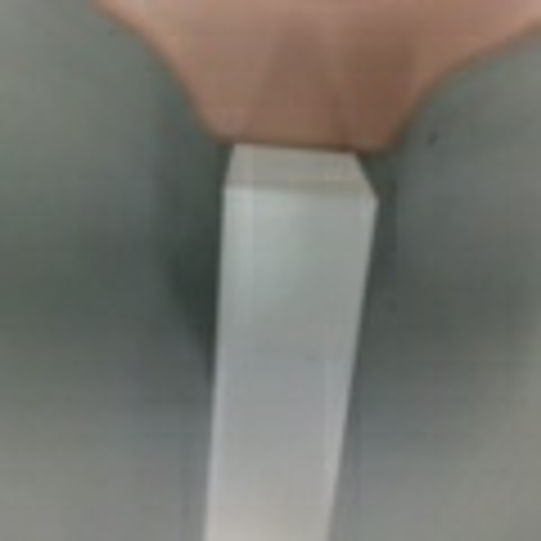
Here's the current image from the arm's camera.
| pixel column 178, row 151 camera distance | 12.4 centimeters |
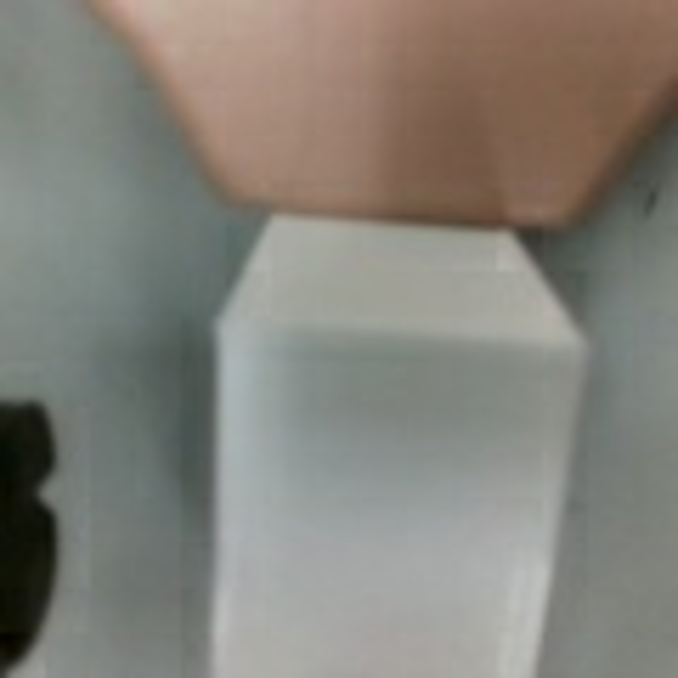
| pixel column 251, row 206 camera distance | 6.8 centimeters |
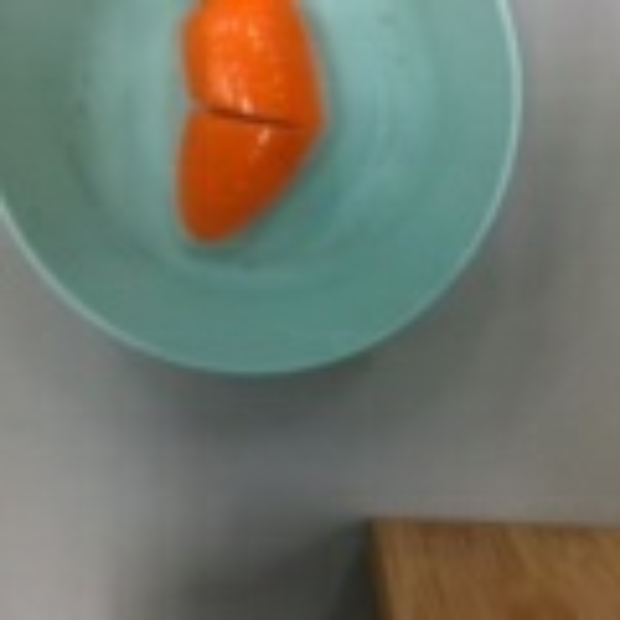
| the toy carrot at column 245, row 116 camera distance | 20.0 centimeters |
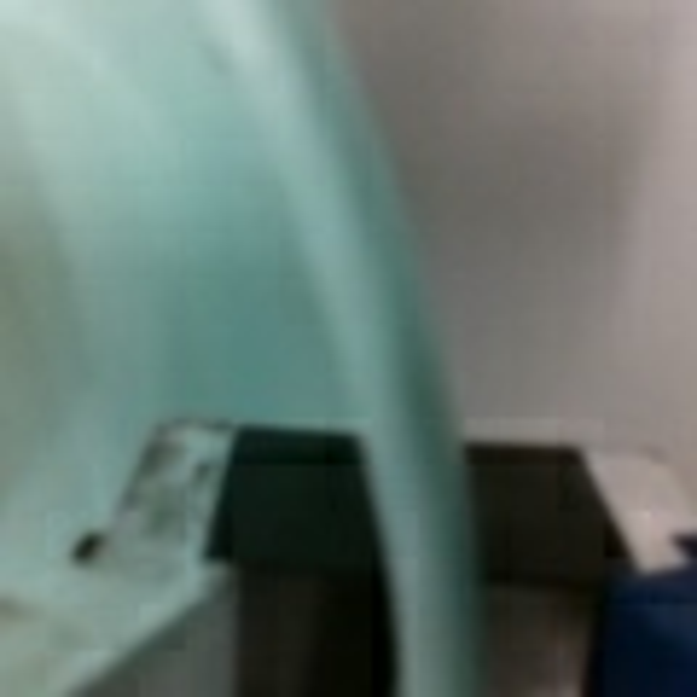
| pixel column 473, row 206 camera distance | 17.4 centimeters |
